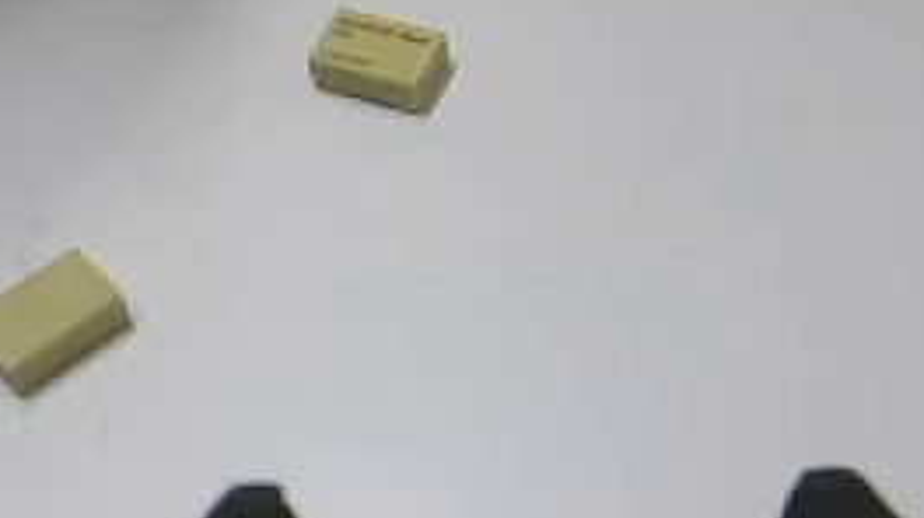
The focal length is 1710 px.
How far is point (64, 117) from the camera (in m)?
0.444
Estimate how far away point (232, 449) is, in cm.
38.3
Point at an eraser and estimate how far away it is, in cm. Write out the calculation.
Pixel: (61, 313)
Endpoints: (23, 280), (76, 362)
Size in pixels = √((76 − 23)² + (362 − 280)²) = 98 px
Physical size ≈ 2.3 cm
Depth = focal length × physical size ÷ size in pixels = 1710 × 2.3 ÷ 98 = 40.1 cm
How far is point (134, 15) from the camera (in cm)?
46.6
